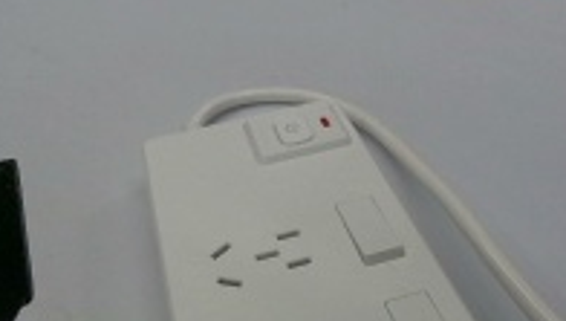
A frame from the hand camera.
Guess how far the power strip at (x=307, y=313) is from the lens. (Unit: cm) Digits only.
18.9
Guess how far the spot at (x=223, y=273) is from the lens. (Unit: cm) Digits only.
20.2
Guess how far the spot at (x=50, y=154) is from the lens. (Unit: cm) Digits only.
29.2
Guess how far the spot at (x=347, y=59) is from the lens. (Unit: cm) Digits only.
33.6
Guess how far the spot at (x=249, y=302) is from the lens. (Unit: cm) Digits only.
19.3
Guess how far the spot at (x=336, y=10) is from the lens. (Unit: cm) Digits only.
37.9
